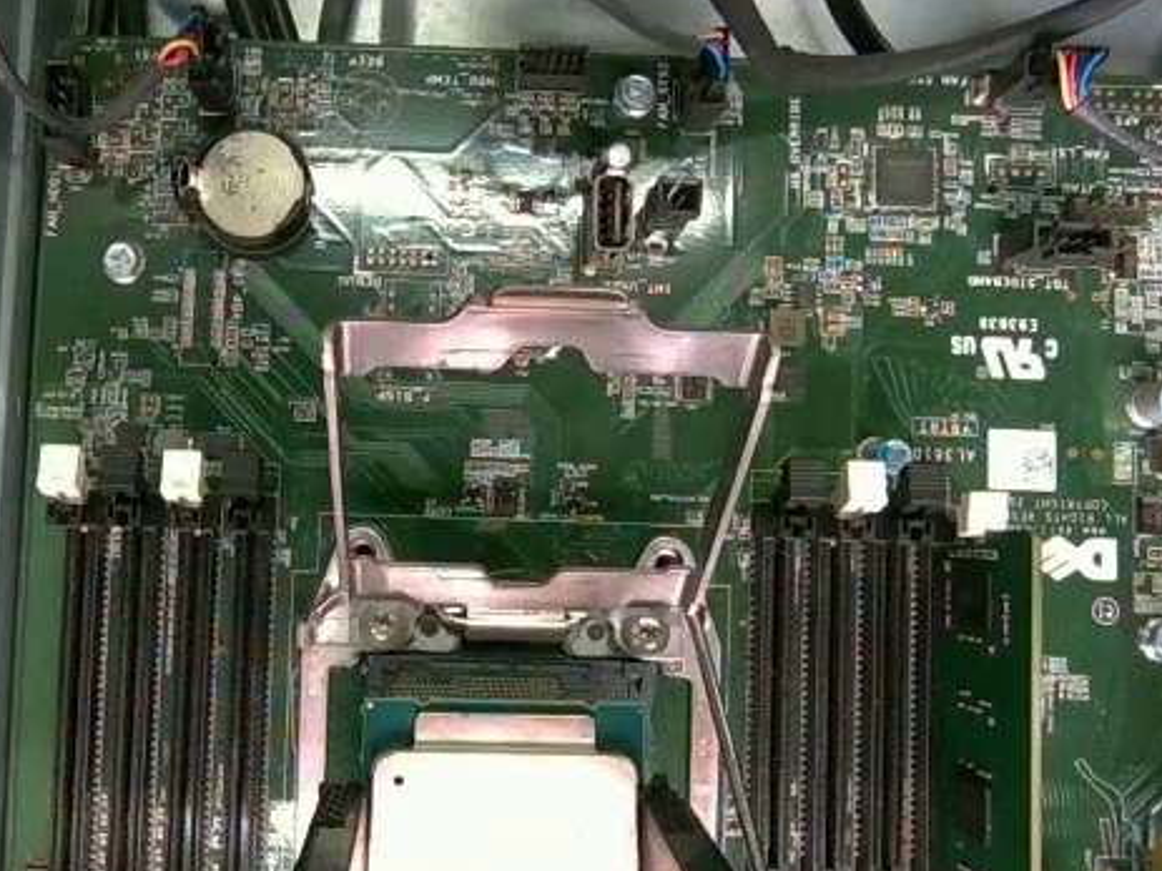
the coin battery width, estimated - 2.2 centimeters
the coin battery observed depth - 18.0 centimeters
